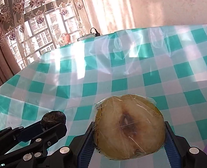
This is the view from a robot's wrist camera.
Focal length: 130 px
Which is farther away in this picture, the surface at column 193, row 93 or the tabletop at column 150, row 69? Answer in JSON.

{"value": "tabletop at column 150, row 69"}

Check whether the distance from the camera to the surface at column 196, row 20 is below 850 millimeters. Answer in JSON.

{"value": true}

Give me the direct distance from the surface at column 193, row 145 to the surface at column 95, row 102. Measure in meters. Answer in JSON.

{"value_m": 0.315}

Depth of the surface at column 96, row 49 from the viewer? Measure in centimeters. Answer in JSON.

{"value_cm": 51.3}

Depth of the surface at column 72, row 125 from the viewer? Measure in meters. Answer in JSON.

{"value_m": 0.385}

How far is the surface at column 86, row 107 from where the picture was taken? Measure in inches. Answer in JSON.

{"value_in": 16.8}

